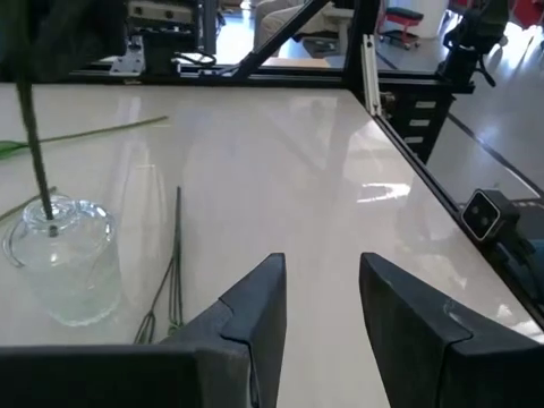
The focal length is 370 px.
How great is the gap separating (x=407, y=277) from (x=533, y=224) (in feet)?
7.077

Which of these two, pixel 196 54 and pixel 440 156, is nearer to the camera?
pixel 196 54

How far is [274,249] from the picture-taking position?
379mm

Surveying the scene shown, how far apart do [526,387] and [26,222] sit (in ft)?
0.977

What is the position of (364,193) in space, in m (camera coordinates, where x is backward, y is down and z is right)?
(-0.471, -0.014, 0.120)

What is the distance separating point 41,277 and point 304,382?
20.0cm

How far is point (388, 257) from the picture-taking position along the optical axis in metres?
0.382

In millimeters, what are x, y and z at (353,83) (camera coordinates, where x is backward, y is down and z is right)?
(-729, -241, 163)

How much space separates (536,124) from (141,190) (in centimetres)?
342.8

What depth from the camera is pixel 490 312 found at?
0.333 m

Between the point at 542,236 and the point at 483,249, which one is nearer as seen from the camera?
the point at 483,249

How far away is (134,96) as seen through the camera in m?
0.641

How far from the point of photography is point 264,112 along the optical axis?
639 mm

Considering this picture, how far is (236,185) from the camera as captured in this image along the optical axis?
46.4cm

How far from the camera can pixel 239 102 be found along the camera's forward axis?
66.1 cm

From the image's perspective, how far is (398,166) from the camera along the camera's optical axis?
0.530 m

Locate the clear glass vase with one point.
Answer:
(62,260)

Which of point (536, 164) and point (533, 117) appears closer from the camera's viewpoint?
point (536, 164)
